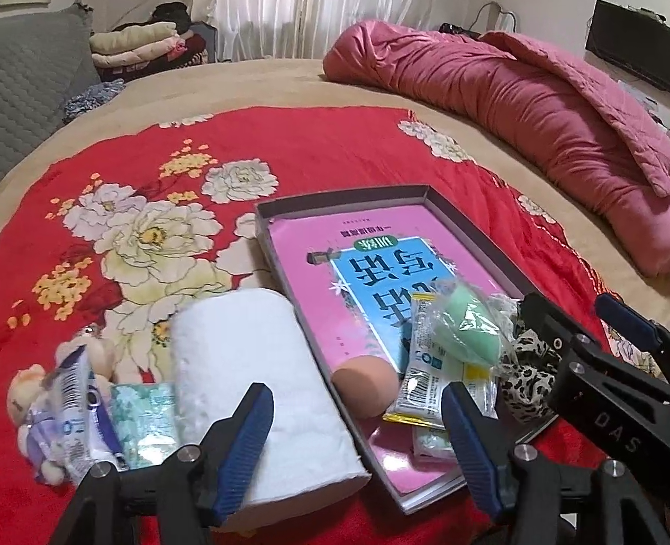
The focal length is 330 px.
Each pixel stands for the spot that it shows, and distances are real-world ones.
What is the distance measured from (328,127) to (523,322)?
0.518 m

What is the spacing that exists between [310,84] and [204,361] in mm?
1060

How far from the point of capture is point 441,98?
2.804 feet

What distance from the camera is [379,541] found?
0.146 m

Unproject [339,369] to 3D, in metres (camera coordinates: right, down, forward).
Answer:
(0.002, 0.057, 0.186)

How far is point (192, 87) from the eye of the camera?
0.925 m

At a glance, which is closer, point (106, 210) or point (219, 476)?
point (219, 476)

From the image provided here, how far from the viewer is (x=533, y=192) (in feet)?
1.747

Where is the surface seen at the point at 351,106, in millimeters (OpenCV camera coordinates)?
(36, -439, 778)

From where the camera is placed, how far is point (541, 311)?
0.153 meters

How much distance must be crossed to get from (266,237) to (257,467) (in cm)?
21.3

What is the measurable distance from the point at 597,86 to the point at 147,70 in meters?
1.914

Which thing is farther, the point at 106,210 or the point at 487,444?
the point at 106,210

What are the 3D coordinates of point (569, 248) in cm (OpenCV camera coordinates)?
(35.3, -4.5, 39.9)

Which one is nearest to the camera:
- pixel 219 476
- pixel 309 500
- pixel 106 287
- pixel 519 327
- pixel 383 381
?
pixel 219 476

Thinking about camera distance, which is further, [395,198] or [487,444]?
[395,198]

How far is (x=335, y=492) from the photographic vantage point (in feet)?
0.435

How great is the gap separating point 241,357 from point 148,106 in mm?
959

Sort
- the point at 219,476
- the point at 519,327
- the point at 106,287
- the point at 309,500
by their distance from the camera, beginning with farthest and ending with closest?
1. the point at 106,287
2. the point at 519,327
3. the point at 309,500
4. the point at 219,476

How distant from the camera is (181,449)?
0.239ft

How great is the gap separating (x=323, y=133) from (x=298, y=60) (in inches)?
46.06

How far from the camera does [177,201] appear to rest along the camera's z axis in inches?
15.59

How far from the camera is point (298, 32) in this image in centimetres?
215.8
